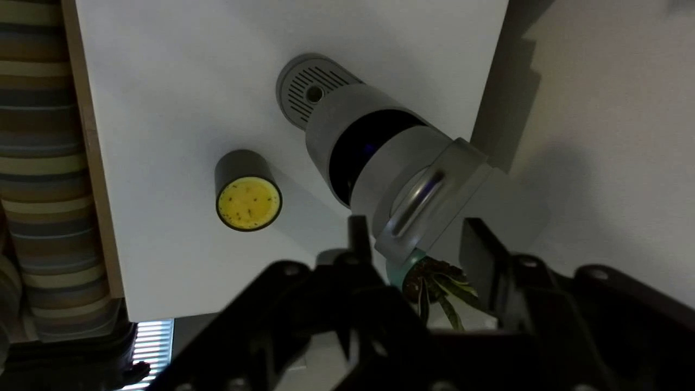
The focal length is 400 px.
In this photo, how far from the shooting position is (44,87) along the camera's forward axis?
552 millimetres

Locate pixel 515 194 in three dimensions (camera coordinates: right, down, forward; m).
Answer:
(0.179, -0.003, 0.426)

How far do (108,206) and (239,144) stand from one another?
0.215 metres

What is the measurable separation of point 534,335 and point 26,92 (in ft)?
2.249

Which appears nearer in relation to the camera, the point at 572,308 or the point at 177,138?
the point at 572,308

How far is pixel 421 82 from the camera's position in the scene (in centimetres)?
66.8

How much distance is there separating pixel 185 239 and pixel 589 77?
2.603 ft

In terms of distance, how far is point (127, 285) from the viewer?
667 mm

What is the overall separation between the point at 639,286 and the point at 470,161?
0.641ft

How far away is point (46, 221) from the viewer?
0.620 metres

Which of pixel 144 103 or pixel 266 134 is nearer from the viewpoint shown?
pixel 144 103

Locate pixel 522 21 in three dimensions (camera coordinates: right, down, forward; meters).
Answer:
(0.404, -0.408, 0.926)

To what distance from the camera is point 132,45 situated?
0.511 m

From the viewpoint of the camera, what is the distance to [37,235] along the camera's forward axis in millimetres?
626

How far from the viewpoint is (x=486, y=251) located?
5.56 inches

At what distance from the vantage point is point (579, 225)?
776 millimetres

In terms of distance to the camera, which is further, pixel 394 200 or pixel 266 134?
pixel 266 134

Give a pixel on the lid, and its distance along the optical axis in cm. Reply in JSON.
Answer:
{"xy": [393, 163], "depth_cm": 31.0}
